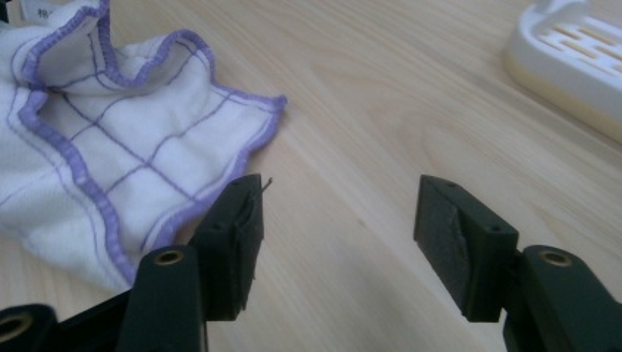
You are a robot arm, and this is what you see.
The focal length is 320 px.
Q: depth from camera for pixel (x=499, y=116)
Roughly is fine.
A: Close to 19 centimeters.
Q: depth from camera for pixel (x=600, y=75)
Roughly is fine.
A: Close to 16 centimeters.
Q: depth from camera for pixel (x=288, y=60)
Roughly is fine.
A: Close to 23 centimeters.
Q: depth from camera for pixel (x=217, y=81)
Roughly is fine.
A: Close to 22 centimeters.
